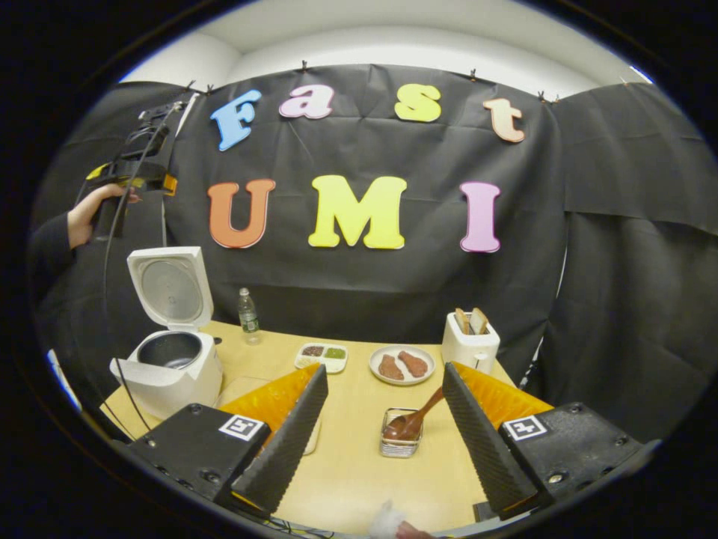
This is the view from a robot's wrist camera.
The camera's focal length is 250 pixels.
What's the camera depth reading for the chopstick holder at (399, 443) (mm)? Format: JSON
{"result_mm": 311}

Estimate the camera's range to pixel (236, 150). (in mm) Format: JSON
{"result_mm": 832}

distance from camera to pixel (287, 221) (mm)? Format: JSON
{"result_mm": 883}

